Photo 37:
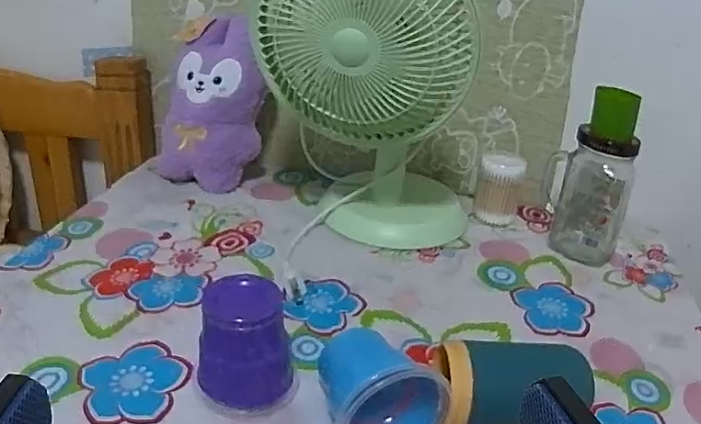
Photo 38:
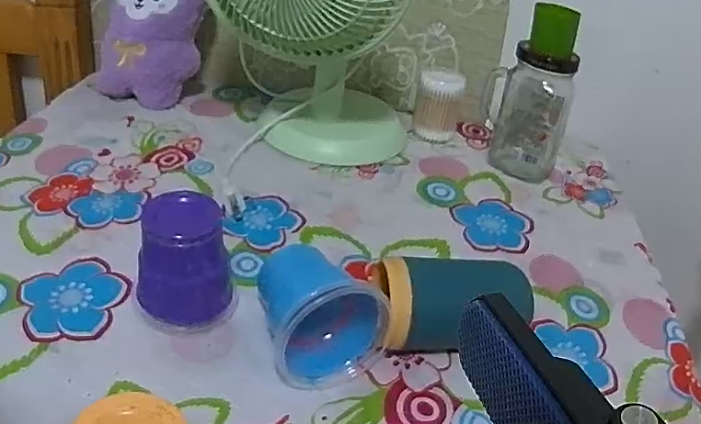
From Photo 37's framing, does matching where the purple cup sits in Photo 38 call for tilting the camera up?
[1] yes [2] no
[2] no
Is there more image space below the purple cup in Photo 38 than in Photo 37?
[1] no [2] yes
[2] yes
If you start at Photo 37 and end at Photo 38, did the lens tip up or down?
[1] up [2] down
[2] down
